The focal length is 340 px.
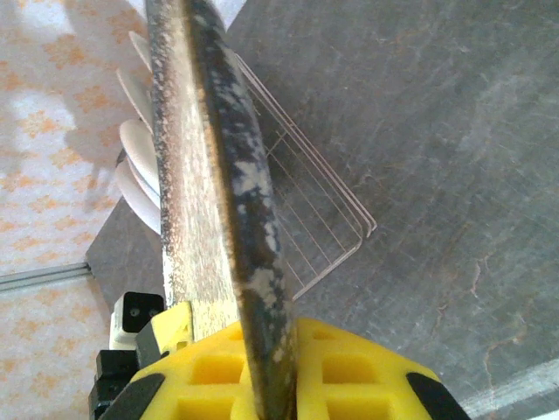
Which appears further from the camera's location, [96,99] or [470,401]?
[96,99]

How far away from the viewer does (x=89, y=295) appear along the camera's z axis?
0.958 meters

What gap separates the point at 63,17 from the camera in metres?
0.452

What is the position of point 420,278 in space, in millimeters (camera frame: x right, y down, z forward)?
(175, 91, 434)

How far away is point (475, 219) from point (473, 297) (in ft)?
0.306

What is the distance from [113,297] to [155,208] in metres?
0.499

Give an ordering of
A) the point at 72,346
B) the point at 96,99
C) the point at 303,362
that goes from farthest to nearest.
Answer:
1. the point at 72,346
2. the point at 96,99
3. the point at 303,362

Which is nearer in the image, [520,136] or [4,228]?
[520,136]

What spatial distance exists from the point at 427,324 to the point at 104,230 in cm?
78.8

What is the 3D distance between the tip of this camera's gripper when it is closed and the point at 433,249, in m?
0.379

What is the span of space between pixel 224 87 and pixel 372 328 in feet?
1.559

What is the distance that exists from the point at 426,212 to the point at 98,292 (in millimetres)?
935

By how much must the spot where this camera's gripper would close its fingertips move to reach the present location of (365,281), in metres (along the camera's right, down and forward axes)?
(0.115, 0.068, 0.383)

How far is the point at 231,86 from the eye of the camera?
61mm

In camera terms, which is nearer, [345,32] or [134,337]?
[134,337]

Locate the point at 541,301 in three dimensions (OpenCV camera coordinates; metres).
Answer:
(0.278, 0.101, 0.363)

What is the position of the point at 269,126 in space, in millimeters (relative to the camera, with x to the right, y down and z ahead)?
(-22, -131, 557)

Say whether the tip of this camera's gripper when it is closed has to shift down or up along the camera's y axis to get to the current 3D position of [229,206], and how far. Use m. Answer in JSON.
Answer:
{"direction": "up", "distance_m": 0.035}

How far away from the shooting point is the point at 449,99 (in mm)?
405

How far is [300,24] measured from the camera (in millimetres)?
517

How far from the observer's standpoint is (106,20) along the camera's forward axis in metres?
0.485

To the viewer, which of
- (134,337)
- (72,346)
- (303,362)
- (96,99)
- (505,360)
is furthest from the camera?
(72,346)

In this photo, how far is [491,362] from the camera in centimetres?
39.2

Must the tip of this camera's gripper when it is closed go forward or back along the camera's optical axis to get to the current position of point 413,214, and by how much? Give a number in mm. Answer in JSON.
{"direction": "forward", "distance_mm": 342}

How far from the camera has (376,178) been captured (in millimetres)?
461

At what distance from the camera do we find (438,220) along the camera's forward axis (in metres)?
0.419
